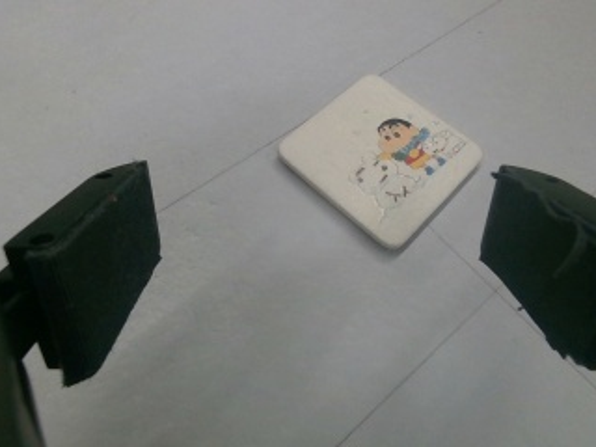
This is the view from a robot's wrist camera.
Relative to the camera, what is the 3D location of the tile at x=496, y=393? Give three values in cm along the axes x right, y up, z backward. (5.9, -5.0, -11.8)
How is the small square card positioned relative to the camera? Give its x, y, z in cm, where the axes are x right, y up, z backward. (3.0, 2.6, -14.9)
